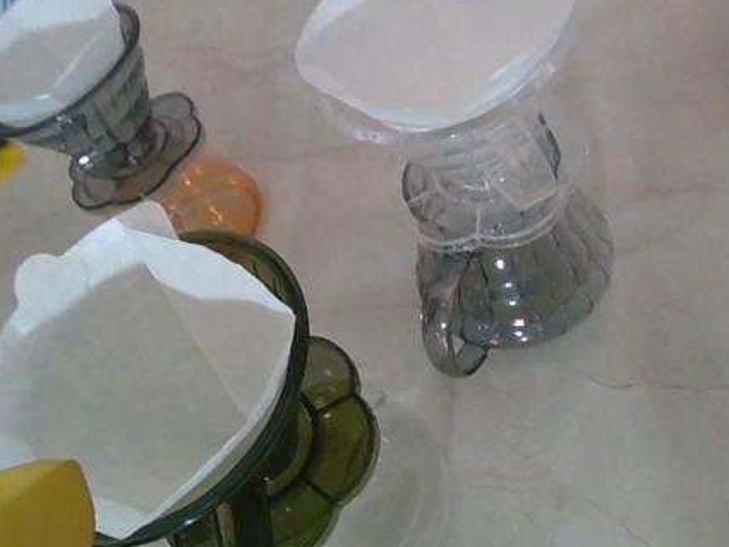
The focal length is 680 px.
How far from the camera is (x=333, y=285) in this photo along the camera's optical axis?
1.425ft

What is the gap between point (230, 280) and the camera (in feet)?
0.69

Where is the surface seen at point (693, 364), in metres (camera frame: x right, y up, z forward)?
(0.162, -0.045, 0.325)

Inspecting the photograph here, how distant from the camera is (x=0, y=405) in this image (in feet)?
0.72

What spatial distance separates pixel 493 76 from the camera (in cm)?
21.7

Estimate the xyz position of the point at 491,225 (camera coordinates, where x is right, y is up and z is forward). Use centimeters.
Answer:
(5.6, 2.1, 29.2)

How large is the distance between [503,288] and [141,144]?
9.03 inches

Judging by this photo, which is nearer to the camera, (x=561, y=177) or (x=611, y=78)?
(x=561, y=177)

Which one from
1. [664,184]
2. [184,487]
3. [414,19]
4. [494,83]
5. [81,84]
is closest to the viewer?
[184,487]

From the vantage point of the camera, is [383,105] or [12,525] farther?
[383,105]

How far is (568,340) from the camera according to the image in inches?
14.01

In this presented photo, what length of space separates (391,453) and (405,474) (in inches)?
0.54

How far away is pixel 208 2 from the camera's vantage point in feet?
2.30

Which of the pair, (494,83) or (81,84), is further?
(81,84)

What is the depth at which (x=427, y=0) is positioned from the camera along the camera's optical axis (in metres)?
0.27

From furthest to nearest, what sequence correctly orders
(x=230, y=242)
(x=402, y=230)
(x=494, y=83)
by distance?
1. (x=402, y=230)
2. (x=230, y=242)
3. (x=494, y=83)

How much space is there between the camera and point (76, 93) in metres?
0.34

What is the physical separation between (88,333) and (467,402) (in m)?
0.20

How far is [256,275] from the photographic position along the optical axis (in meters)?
0.23

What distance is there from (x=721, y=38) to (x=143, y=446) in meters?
0.42

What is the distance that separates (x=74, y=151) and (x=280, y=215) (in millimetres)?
153

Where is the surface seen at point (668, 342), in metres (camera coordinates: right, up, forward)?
(0.154, -0.035, 0.335)

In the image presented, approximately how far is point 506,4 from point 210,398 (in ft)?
0.60
